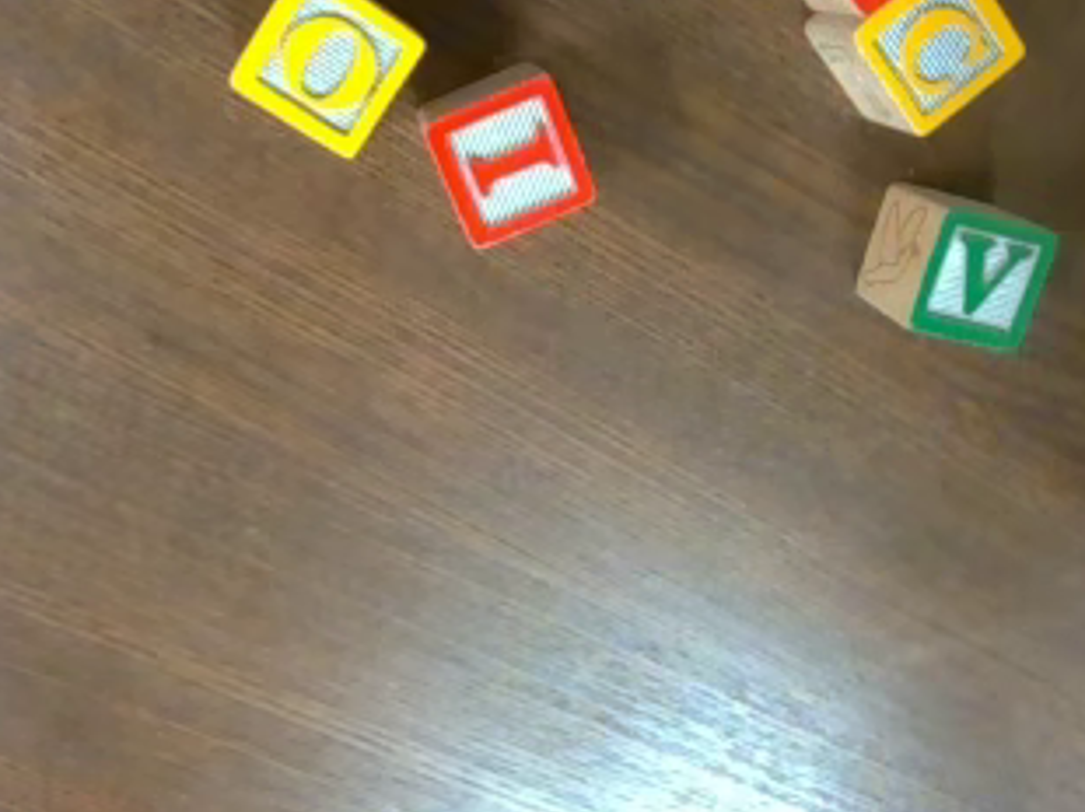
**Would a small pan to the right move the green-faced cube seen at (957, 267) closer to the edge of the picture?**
no

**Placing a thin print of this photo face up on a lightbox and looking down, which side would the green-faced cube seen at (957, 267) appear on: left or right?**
right

